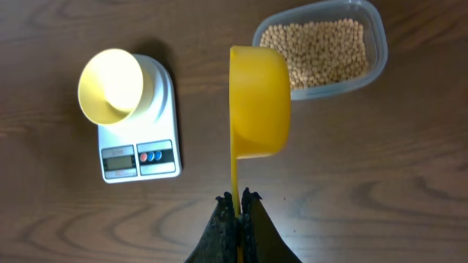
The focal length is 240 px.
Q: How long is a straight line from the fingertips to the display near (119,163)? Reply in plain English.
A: The straight-line distance between the gripper tips and the display near (119,163) is 377 mm.
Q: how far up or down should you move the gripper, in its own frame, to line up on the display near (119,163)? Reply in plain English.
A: For the arm to point straight at the display near (119,163), its up/down shift in the gripper's frame is 154 mm down.
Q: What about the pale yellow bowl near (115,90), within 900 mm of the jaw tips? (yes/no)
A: yes
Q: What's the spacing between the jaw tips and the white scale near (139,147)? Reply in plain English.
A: Right now, the white scale near (139,147) is 349 mm from the gripper tips.
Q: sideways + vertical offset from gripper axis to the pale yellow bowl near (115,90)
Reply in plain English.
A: To line the gripper up with the pale yellow bowl near (115,90) in its own frame, it should move 200 mm left and 34 mm down.
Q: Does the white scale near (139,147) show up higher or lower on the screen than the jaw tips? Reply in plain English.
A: In the photo, the white scale near (139,147) appears higher than the jaw tips.
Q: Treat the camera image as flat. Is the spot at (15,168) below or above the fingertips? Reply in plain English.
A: In the camera image, the spot at (15,168) is above the fingertips.
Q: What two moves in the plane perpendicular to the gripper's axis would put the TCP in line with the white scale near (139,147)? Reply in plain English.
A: The sideways and vertical offset from the gripper's axis to the white scale near (139,147) is 160 mm left and 124 mm down.
